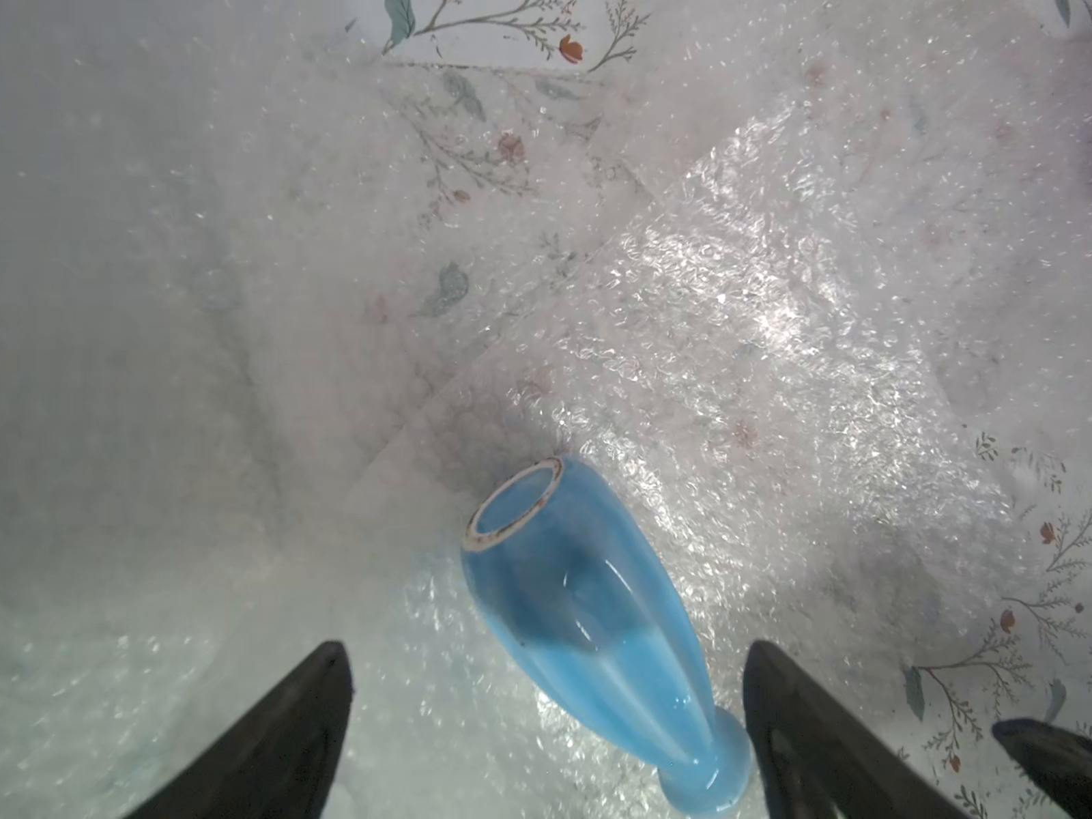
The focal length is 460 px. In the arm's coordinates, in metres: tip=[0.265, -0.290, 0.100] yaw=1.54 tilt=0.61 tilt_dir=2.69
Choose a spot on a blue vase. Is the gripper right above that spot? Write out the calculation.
Blue vase: pixel (568, 584)
Spot straight below the gripper: (521, 609)
Error right in the picture: about 0.013 m
Error up in the picture: about 0.006 m
Picture right, in the arm's axes = (cos(yaw), sin(yaw)) = (cos(1.54), sin(1.54)) = (0.031, 1.000)
Picture up, in the arm's axes = (-sin(yaw), cos(yaw)) = (-1.000, 0.031)
Move = error right * picture right + error up * picture up = 0.013 * (0.031, 1.000) + 0.006 * (-1.000, 0.031) = (-0.006, 0.013) m
Target = tip + move = (0.265, -0.290) + (-0.006, 0.013) = (0.259, -0.277) m
Length of the move = sqrt((-0.006)^2 + 0.013^2) = 0.014 m
Lined up (within 0.02 m)? 0.014 < 0.02, so yes
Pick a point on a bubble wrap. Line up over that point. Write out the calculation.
Bubble wrap: pixel (701, 365)
Spot straight below the gripper: (521, 609)
Error right in the picture: about 0.094 m
Error up in the picture: about 0.076 m
Picture right, in the arm's axes = (cos(yaw), sin(yaw)) = (cos(1.54), sin(1.54)) = (0.031, 1.000)
Picture up, in the arm's axes = (-sin(yaw), cos(yaw)) = (-1.000, 0.031)
Move = error right * picture right + error up * picture up = 0.094 * (0.031, 1.000) + 0.076 * (-1.000, 0.031) = (-0.073, 0.096) m
Target = tip + move = (0.265, -0.290) + (-0.073, 0.096) = (0.192, -0.194) m
Length of the move = sqrt((-0.073)^2 + 0.096^2) = 0.121 m
Already lined up (within 0.02 m)? 0.121 >= 0.02, so no
